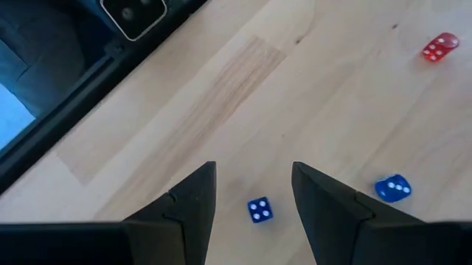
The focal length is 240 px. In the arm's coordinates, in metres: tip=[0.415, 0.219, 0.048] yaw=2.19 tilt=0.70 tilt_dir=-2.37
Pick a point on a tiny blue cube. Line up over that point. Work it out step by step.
Tiny blue cube: at (258, 210)
Where the gripper would land: (261, 185)
Offset right in the image ≈ -0.002 m
Offset up in the image ≈ -0.016 m
Image right, in the arm's axes = (cos(yaw), sin(yaw)) = (cos(2.19), sin(2.19)) = (-0.580, 0.814)
Image up, in the arm's axes = (-sin(yaw), cos(yaw)) = (-0.814, -0.580)
Move = offset right * image right + offset up * image up = -0.002 * (-0.580, 0.814) + (-0.016) * (-0.814, -0.580) = (0.014, 0.008) m
Target = tip + move = (0.415, 0.219) + (0.014, 0.008) = (0.429, 0.227) m
Distance to move = sqrt(0.014^2 + 0.008^2) = 0.016 m
Already lined up (within 0.02 m)? 0.016 < 0.02, so yes
